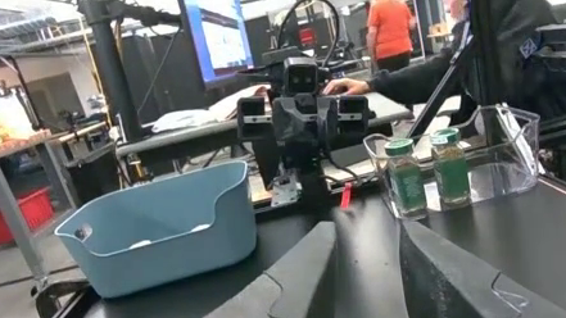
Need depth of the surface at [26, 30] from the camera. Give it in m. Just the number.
5.264
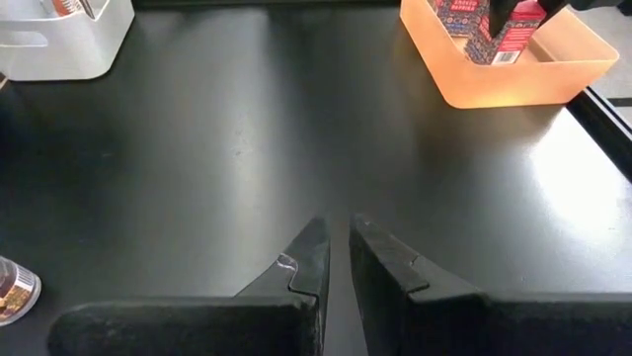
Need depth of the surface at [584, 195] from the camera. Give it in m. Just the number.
0.323
